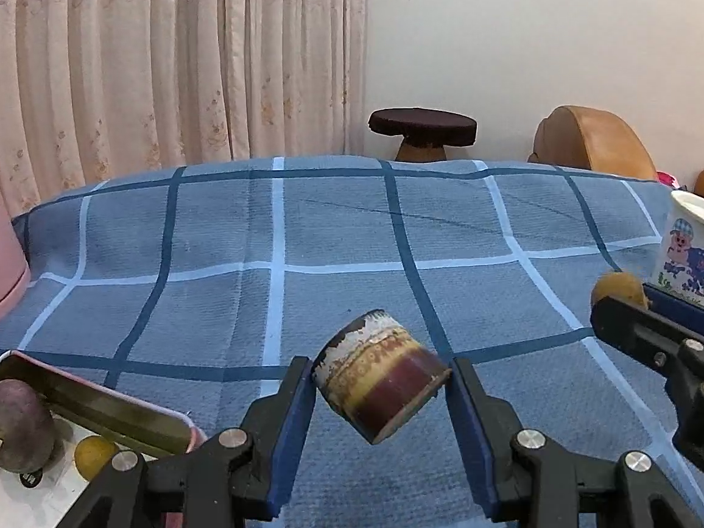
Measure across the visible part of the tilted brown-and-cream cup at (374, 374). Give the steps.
Physical size ≈ 3.1 cm
Edge pixels: (337, 413), (412, 337)
Apparent size = sqrt((412 - 337)^2 + (413 - 337)^2) = 107 px
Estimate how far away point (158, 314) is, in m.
0.24
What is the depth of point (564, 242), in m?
0.34
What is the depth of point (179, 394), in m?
0.18
